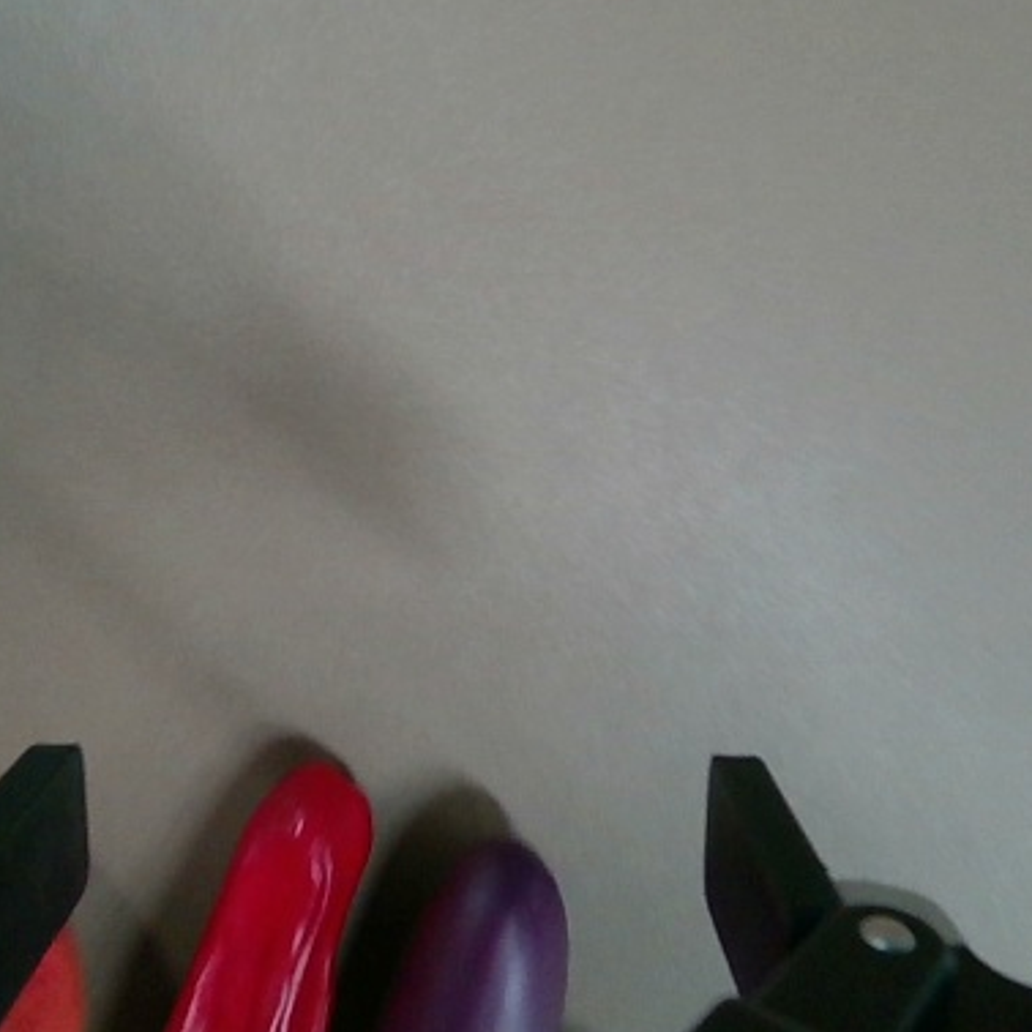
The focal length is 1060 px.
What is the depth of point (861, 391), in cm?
24.3
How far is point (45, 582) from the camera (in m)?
0.225
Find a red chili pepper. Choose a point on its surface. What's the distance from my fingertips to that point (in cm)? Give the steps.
Where the fingertips would meet: at (398, 815), depth ≈ 16.4 cm
Red chili pepper: at (258, 992), depth ≈ 20.2 cm
Forward = object depth − fingertip depth = 20.2 − 16.4 = 3.8 cm
Right of the fingertips ≈ -2.9 cm
Down from the fingertips ≈ 4.9 cm
Straight-line distance = √(forward² + right² + down²) = √(3.8² + (-2.9)² + 4.9²) = 6.8 cm
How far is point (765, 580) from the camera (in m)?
0.247
